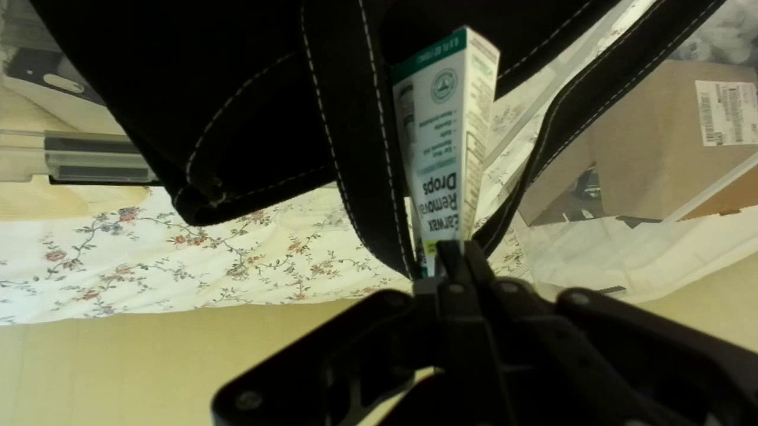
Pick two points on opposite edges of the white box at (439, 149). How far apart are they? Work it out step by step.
Actual size ≈ 3.4 cm
Endpoints: (401, 146), (485, 154)
Size in pixels = √((485 - 401)² + (154 - 146)²) = 84 px
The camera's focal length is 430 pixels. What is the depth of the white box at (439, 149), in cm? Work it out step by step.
Distance from the camera = focal length · actual size / size in pixels = 430 · 3.4 / 84 = 17.4 cm
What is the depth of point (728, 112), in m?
0.66
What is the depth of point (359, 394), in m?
0.11
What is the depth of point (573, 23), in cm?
20.9
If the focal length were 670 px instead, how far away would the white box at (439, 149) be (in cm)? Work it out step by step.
Distance from the camera = focal length · actual size / size in pixels = 670 · 3.4 / 84 = 27.1 cm
